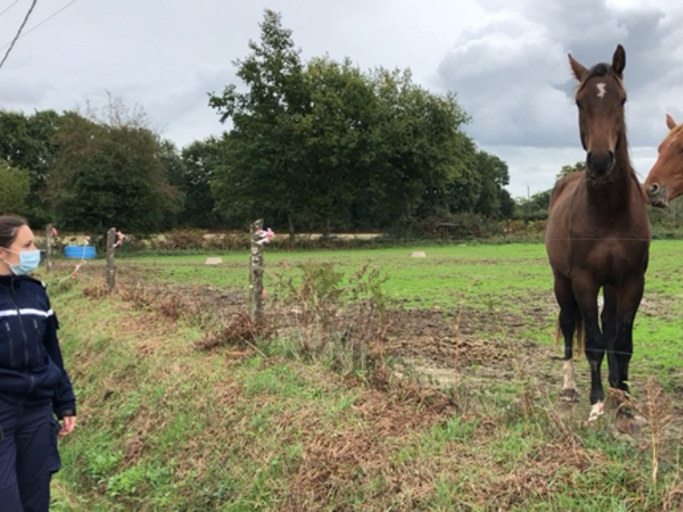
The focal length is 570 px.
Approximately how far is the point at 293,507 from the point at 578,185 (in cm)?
330

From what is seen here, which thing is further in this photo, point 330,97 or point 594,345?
point 330,97

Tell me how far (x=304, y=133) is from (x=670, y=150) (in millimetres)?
32659

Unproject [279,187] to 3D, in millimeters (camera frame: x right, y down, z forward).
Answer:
(-4109, -4535, 38359)

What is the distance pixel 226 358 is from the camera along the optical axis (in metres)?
5.50

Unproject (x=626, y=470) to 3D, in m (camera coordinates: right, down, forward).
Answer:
(1.38, 1.04, 2.69)

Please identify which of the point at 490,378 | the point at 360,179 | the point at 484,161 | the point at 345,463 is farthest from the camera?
the point at 484,161

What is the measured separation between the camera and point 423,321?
874 cm

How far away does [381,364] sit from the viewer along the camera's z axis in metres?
4.52

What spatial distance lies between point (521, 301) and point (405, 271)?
26.1 ft

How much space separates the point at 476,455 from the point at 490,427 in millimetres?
335

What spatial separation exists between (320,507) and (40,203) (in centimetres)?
5297

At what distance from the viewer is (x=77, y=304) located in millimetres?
9773

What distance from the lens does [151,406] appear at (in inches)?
200

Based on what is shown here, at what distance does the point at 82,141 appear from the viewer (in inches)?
1282

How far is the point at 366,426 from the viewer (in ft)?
12.1

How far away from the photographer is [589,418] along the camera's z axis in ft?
12.0

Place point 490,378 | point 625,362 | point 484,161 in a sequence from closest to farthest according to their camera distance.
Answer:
1. point 625,362
2. point 490,378
3. point 484,161

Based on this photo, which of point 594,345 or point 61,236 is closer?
point 594,345

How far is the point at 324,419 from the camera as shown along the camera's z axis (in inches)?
153

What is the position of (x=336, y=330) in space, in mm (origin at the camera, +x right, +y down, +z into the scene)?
(-46, 702, 5376)

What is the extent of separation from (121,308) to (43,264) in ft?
31.9

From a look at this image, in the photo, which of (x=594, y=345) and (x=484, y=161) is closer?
(x=594, y=345)
